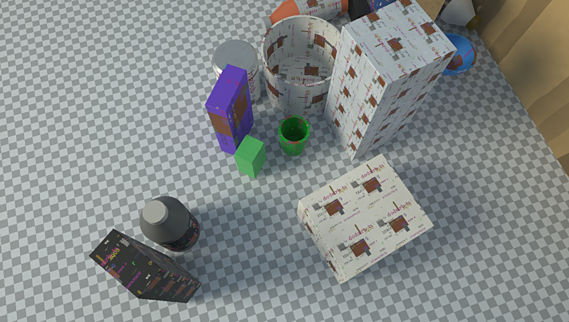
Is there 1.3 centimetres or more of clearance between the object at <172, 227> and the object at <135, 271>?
nope
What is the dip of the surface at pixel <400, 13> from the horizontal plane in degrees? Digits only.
0
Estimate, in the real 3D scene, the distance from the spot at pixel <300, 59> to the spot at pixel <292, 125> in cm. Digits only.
16.6
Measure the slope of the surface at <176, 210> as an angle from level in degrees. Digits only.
54
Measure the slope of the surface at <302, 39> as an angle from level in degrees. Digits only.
88
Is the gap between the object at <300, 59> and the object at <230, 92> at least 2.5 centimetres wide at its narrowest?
yep
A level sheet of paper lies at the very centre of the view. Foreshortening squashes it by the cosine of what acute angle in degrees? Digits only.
21
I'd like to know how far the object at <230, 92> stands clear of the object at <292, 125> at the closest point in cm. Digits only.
5.6
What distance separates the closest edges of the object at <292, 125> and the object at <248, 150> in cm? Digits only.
2.8
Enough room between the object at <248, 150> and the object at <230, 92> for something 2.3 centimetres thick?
nope
